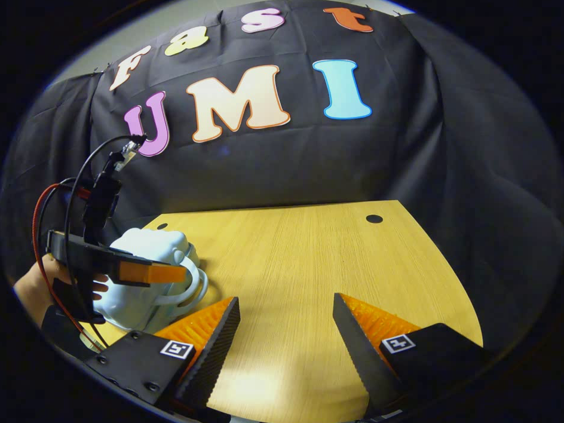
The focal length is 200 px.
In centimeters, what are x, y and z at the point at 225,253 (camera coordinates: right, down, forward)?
(-16.6, 13.7, 53.4)

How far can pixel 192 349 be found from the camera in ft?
0.198

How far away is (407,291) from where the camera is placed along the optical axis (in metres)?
0.310

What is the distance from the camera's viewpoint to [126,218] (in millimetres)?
821

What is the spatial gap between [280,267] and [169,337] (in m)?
0.391

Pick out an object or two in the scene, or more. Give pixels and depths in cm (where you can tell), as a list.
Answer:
- suitcase (152, 245)
- table (307, 266): 44.4 cm

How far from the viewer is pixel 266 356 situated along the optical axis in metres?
0.233

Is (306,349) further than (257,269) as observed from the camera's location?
No

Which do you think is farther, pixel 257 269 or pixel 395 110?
pixel 395 110

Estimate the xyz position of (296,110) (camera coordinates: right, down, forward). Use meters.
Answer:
(0.047, -0.401, 0.588)

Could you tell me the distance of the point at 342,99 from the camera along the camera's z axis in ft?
1.818

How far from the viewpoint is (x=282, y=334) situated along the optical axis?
10.94 inches

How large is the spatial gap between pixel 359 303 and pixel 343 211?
588 millimetres

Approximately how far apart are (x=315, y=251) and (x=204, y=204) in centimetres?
54.8

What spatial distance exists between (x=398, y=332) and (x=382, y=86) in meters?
0.821

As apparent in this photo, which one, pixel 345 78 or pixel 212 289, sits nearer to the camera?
pixel 212 289

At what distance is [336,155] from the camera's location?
2.114 feet

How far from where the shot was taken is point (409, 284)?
1.070 ft
